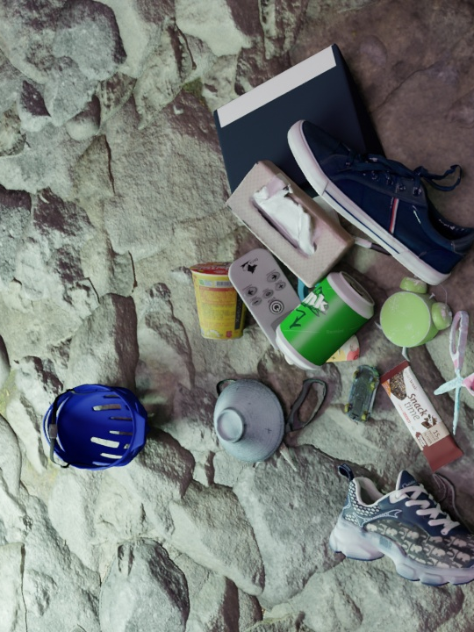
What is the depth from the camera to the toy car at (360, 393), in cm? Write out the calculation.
Edges: (370, 365), (356, 421)
Physical size across the line of sight ≈ 8.6 cm
Apparent size = √((370 − 356)² + (421 − 365)²) = 58 px
Focal length ≈ 810 px
Depth = focal length × physical size ÷ apparent size = 810 × 8.6 ÷ 58 = 120.1 cm
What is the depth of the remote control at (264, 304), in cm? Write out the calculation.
Edges: (228, 268), (276, 344)
Physical size across the line of sight ≈ 13.7 cm
Apparent size = √((276 − 228)² + (344 − 268)²) = 90 px
Depth = focal length × physical size ÷ apparent size = 810 × 13.7 ÷ 90 = 123.3 cm
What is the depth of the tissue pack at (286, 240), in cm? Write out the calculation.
Edges: (244, 177), (334, 265)
Physical size across the line of sight ≈ 18.1 cm
Apparent size = √((334 − 244)² + (265 − 177)²) = 126 px
Depth = focal length × physical size ÷ apparent size = 810 × 18.1 ÷ 126 = 116.4 cm
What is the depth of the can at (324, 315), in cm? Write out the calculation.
Edges: (361, 285), (286, 360)
Physical size across the line of sight ≈ 15.5 cm
Apparent size = √((361 − 286)² + (360 − 285)²) = 106 px
Depth = focal length × physical size ÷ apparent size = 810 × 15.5 ÷ 106 = 118.4 cm
